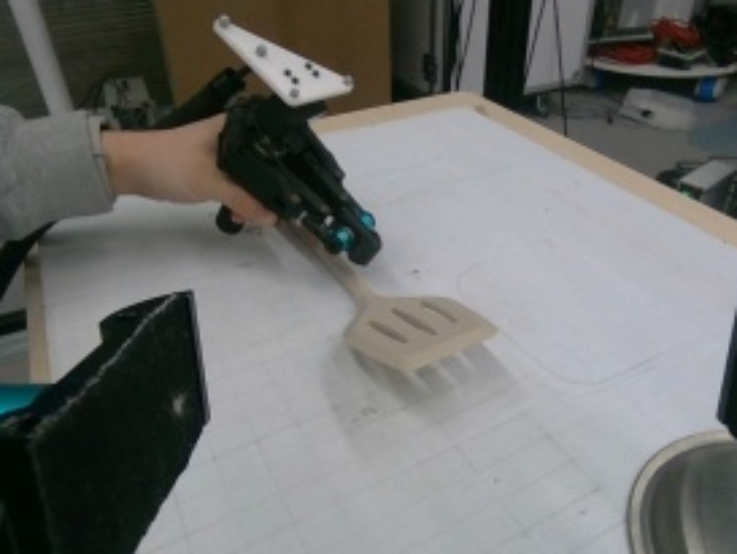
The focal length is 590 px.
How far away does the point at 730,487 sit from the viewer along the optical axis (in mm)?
278

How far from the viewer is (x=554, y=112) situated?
2.80 m

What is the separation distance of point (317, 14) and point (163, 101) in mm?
829

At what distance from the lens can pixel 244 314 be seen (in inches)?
16.60

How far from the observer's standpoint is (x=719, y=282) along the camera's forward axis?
42.6 centimetres

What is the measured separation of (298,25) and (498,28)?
74.5 cm

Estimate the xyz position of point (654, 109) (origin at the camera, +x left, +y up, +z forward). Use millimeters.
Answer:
(-1324, 774, 2659)

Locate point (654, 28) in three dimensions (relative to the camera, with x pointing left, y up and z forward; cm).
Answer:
(-149.7, 129.9, 301.2)

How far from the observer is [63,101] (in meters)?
2.22

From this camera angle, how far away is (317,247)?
1.615 ft

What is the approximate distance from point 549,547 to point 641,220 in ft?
1.12

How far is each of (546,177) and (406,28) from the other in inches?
82.49

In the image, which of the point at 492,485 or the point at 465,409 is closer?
the point at 492,485

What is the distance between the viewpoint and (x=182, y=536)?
279 millimetres

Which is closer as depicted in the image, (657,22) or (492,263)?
(492,263)

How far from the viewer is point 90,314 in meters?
0.43

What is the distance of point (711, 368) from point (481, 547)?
0.642 ft

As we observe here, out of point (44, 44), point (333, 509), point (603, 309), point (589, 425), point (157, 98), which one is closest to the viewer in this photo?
point (333, 509)

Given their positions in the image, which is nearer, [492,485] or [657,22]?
[492,485]

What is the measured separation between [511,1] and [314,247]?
120.9cm

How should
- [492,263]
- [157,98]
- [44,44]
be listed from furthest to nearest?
[157,98] → [44,44] → [492,263]

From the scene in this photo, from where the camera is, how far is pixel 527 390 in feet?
1.13

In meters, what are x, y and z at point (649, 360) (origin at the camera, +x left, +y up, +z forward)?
(-0.178, -0.053, 0.361)
